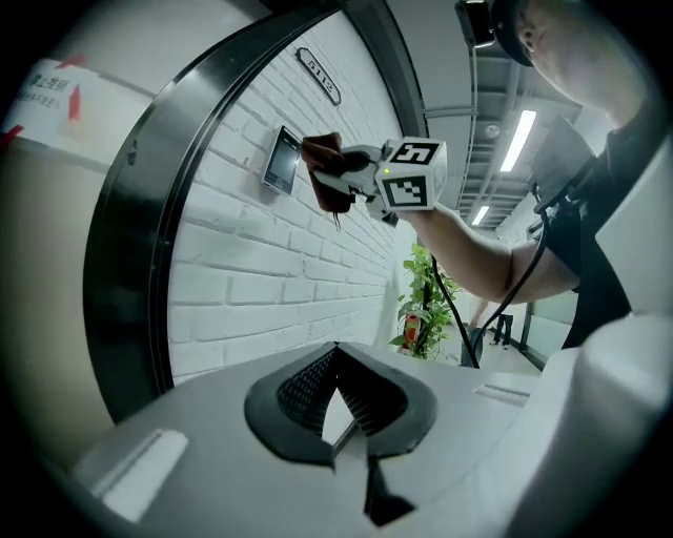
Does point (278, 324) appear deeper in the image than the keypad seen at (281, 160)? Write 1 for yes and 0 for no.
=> 1
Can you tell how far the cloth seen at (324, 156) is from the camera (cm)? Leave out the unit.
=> 19.5
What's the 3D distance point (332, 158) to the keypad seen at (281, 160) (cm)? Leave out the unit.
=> 16.3
